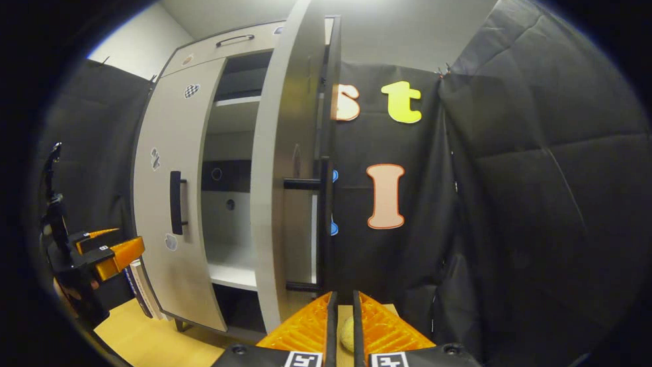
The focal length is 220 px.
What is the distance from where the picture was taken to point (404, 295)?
0.774m

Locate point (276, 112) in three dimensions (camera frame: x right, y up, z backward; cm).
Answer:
(-2.9, 4.7, -11.6)

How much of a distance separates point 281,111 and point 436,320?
3.483 feet

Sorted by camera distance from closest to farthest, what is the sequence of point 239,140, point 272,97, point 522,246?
point 272,97 → point 522,246 → point 239,140

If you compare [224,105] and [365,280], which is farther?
[365,280]

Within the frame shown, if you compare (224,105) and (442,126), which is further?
(442,126)

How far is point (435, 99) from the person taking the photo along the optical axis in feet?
2.822

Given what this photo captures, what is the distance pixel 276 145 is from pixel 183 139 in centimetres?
33.5

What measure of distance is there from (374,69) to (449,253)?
3.426ft

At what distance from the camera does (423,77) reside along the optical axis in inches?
34.83

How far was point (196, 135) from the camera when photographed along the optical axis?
33.5cm

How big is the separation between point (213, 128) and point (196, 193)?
1.065 ft

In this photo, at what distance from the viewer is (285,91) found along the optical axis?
123mm

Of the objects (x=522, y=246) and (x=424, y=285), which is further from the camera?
(x=424, y=285)

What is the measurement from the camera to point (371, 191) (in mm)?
827

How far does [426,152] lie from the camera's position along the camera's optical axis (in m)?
0.852

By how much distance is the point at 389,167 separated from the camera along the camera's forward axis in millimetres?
833

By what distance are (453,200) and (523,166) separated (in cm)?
46.1

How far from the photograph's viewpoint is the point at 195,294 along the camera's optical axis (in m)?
0.374

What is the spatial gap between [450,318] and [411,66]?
1.396 m

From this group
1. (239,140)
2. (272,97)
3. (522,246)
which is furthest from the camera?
(239,140)

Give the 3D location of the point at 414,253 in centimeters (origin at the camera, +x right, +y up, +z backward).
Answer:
(37.6, -33.2, -80.0)

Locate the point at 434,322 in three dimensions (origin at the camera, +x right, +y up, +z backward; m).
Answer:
(0.489, -0.713, -0.681)
